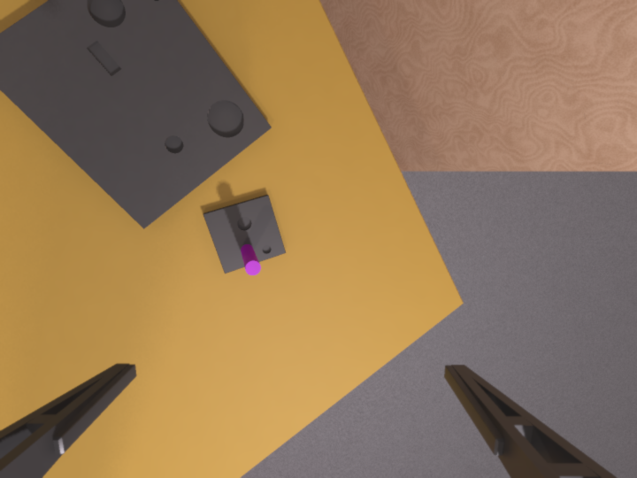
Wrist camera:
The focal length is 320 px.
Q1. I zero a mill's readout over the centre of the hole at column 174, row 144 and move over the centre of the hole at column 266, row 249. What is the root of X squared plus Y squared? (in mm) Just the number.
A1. 122

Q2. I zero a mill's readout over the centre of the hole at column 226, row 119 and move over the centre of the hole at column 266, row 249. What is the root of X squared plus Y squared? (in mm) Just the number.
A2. 123

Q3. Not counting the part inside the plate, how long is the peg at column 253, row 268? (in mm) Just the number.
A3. 60

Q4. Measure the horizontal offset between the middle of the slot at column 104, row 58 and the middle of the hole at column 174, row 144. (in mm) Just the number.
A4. 75

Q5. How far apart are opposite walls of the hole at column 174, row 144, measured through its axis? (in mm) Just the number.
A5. 14

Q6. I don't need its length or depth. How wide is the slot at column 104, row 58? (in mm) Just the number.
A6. 10

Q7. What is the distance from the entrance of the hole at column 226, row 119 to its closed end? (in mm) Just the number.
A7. 6

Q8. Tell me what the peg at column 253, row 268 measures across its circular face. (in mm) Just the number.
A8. 12

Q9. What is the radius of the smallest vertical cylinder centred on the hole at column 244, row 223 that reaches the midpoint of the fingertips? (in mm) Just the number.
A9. 21

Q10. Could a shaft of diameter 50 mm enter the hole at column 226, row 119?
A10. no

